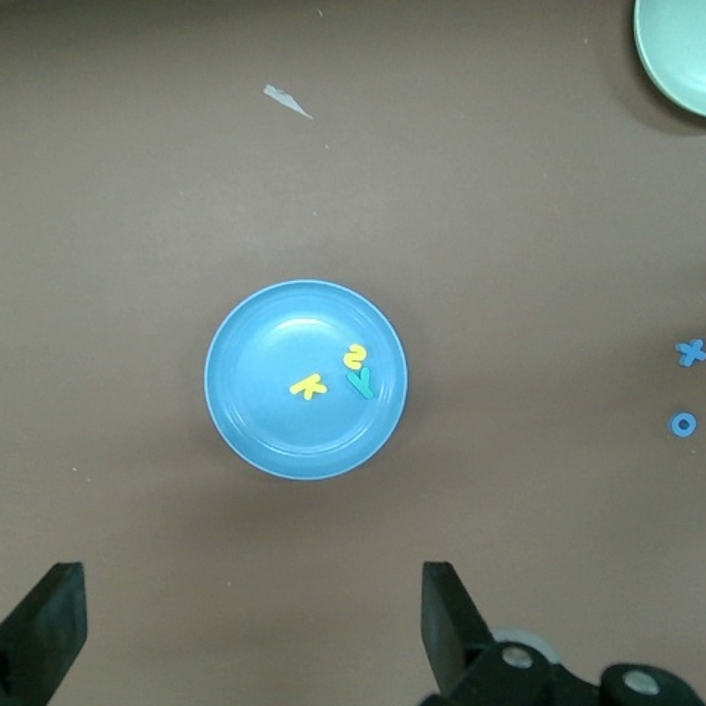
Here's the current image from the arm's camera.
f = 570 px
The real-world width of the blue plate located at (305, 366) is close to 197 millimetres.
